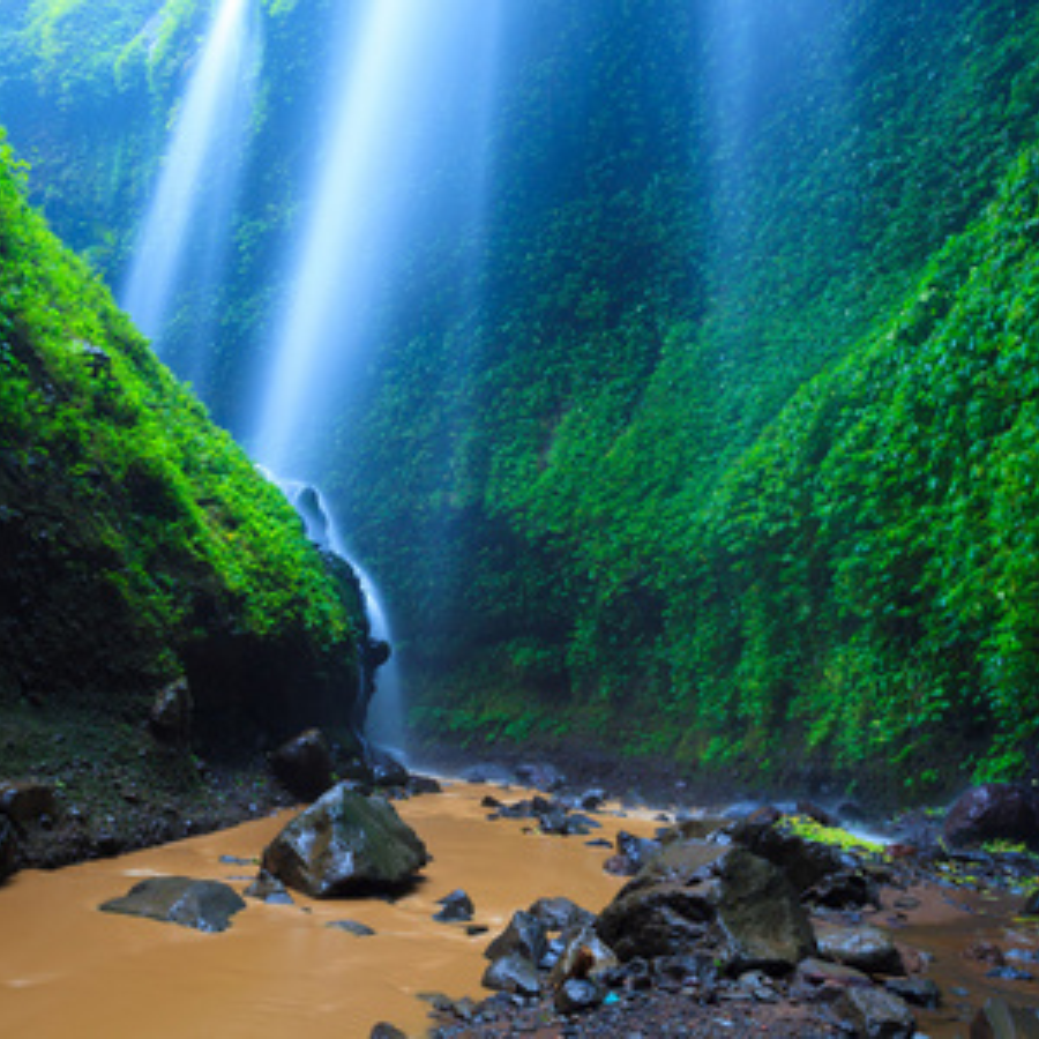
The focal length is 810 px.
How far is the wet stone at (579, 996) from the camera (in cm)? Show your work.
Edges: (554, 996), (604, 996)
True size ≈ 19.9 cm
Size in the image = 604 - 554 = 50 px
Depth = focal length × true size / size in the image = 810 × 19.9 / 50 = 322.4 cm
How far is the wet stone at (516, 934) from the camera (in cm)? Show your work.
Edges: (484, 951), (546, 951)
True size ≈ 30.9 cm
Size in the image = 546 - 484 = 62 px
Depth = focal length × true size / size in the image = 810 × 30.9 / 62 = 403.7 cm
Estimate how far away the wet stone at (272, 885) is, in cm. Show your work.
Edges: (253, 877), (294, 903)
True size ≈ 29.9 cm
Size in the image = √((294 - 253)² + (903 - 877)²) = 49 px
Depth = focal length × true size / size in the image = 810 × 29.9 / 49 = 494.3 cm
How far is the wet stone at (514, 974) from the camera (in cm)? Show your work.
Edges: (482, 974), (540, 974)
True size ≈ 26.3 cm
Size in the image = 540 - 482 = 58 px
Depth = focal length × true size / size in the image = 810 × 26.3 / 58 = 367.3 cm
